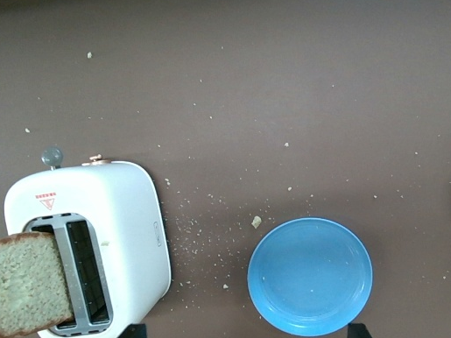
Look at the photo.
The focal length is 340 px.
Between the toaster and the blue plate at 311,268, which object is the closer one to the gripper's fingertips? The toaster.
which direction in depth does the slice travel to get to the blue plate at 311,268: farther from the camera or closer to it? Farther.
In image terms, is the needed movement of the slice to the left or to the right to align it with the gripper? Right.
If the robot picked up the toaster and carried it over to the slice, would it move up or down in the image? Down.
